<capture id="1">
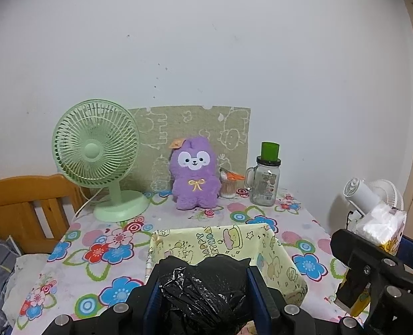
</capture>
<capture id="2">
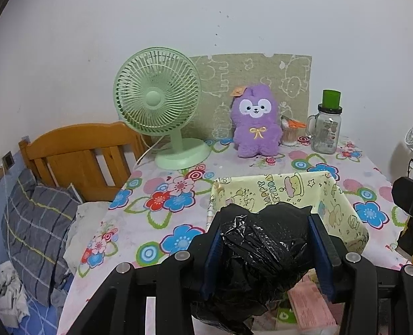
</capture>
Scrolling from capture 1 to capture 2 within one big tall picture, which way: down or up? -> down
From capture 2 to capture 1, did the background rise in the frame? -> no
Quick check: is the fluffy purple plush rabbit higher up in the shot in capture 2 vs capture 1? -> yes
